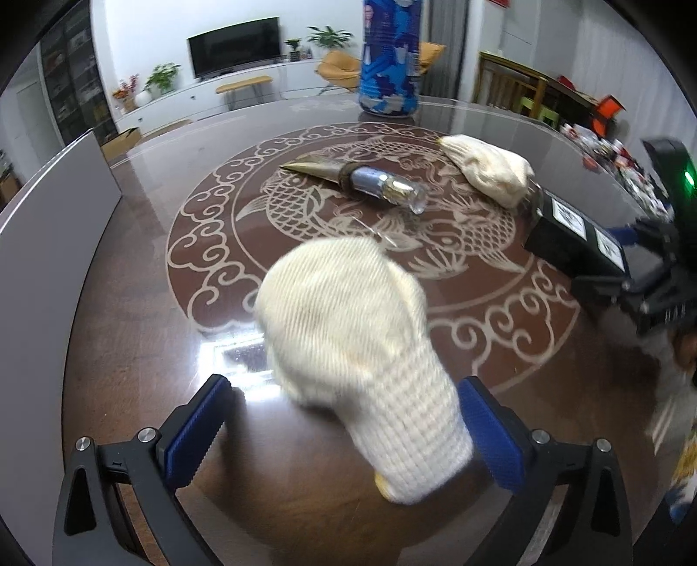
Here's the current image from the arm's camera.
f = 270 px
(1) Can you tell if the surface at (217, 403) is more than 200 mm away from the camera?
Solution: No
(2) Would you say the surface at (171, 120) sits under 1000 mm away from the camera?
Solution: No
(3) What distance separates the surface at (232, 225) from the camera?
Solution: 180 mm
(4) Work out how far the surface at (417, 363) is from the camera's viewpoint.
Solution: 96 mm
(5) depth of the surface at (543, 262)
Solution: 162 mm
(6) distance from camera to the surface at (377, 427)?
Solution: 90 mm
(7) What's the camera's distance to the surface at (403, 441)?
Solution: 86 mm
